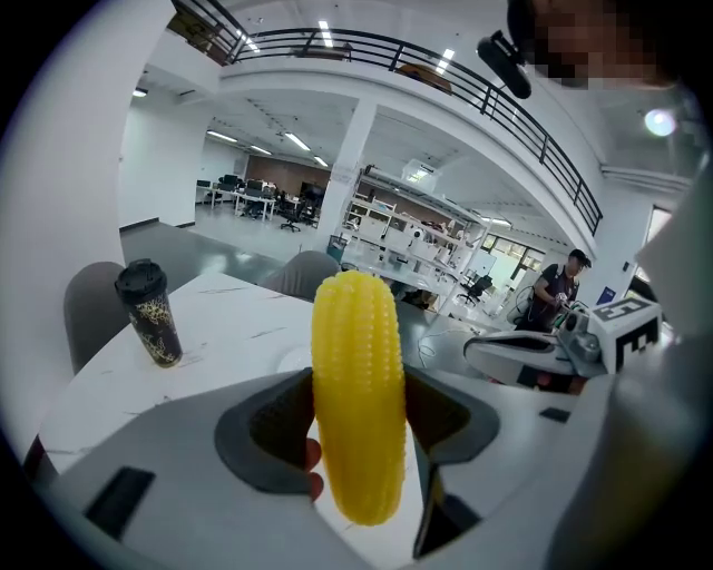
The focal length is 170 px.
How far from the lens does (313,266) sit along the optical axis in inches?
32.85

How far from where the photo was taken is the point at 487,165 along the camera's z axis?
5.355ft

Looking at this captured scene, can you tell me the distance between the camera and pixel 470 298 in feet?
14.206

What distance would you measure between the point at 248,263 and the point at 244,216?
10.973ft

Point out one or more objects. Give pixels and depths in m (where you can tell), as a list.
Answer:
- corn cob (358, 379): 0.088 m
- cup (150, 312)

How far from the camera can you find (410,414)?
0.093 metres

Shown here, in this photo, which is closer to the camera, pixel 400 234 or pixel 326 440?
pixel 326 440

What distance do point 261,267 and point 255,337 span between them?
7.923 feet

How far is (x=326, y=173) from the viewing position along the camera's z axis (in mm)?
5035

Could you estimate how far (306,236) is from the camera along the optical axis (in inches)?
181.80

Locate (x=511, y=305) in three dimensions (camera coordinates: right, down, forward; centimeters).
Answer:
(394.2, 49.7, 341.2)

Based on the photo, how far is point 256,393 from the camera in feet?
0.211

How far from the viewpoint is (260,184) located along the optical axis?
14.249ft

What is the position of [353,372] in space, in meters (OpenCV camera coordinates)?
(-0.002, 0.049, 0.089)

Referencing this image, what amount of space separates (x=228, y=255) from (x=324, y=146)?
13.002ft

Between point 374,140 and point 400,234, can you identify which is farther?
point 374,140

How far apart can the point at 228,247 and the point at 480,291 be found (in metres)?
6.126

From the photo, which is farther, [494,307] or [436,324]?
[494,307]
